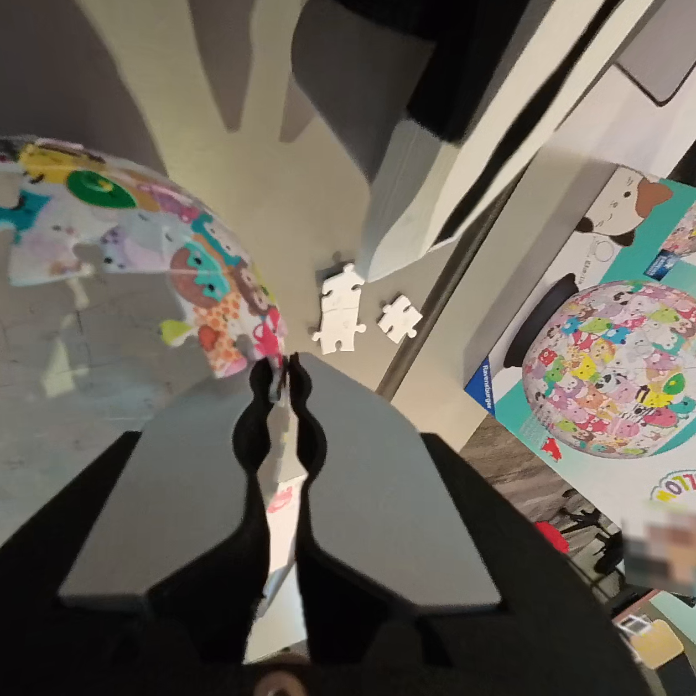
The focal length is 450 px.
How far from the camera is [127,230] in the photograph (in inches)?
3.40

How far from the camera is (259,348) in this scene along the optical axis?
106 mm

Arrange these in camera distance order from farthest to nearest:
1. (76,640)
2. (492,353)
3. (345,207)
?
(492,353) → (345,207) → (76,640)

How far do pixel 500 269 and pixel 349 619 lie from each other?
0.30 metres

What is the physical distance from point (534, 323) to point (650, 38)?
17.3 cm

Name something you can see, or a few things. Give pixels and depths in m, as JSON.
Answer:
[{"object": "puzzle box", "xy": [651, 351], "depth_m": 0.318}]

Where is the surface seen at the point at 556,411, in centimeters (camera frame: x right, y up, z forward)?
(15.1, -5.0, 35.5)

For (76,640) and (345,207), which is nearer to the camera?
(76,640)

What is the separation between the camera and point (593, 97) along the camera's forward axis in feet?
0.95

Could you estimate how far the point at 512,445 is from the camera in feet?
8.39

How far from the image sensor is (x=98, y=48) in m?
0.14

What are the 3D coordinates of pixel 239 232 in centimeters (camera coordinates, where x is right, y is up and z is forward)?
(-5.2, 5.2, 20.6)

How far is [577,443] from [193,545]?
0.34 meters

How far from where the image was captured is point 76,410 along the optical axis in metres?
0.09

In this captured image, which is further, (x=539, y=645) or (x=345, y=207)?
(x=345, y=207)

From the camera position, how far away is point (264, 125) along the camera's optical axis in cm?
18.8

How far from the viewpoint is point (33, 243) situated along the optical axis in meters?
0.08
